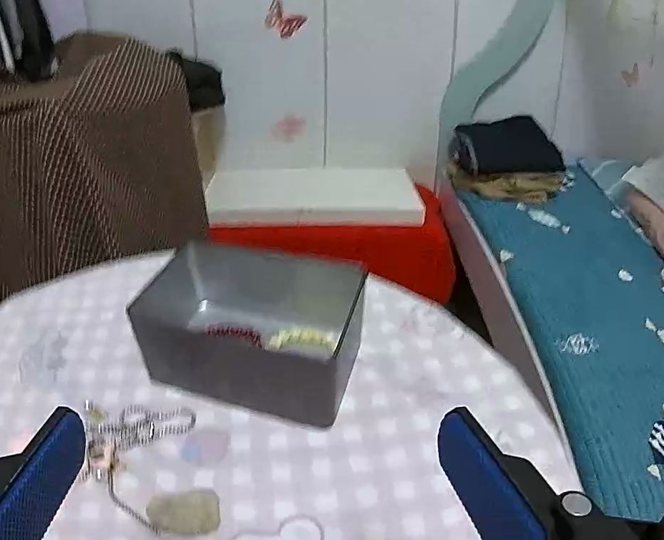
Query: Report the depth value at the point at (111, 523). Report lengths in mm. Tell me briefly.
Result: It's about 206 mm away.
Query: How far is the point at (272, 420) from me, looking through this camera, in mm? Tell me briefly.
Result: It's 281 mm away.
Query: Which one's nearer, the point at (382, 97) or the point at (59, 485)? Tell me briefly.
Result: The nearer one is the point at (59, 485).
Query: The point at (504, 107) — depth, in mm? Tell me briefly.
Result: 1308 mm or so.
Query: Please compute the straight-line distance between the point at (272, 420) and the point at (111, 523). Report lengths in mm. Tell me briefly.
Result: Estimated: 125 mm.
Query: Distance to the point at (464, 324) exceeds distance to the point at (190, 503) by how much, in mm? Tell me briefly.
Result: The gap is 1155 mm.
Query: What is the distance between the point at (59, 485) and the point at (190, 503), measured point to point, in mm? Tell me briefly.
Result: Close to 172 mm.
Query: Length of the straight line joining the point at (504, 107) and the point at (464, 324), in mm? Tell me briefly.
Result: The distance is about 716 mm.
